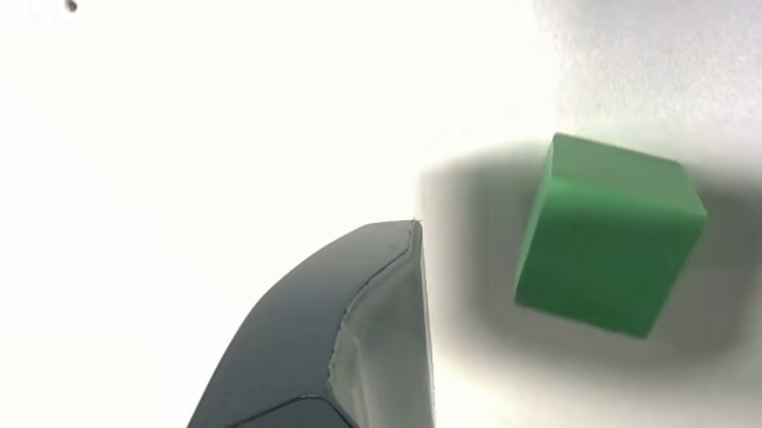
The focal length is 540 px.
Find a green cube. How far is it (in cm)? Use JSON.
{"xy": [616, 223], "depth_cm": 13.4}
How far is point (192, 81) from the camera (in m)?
0.187
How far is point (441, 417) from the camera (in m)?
0.245
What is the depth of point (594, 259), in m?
0.140
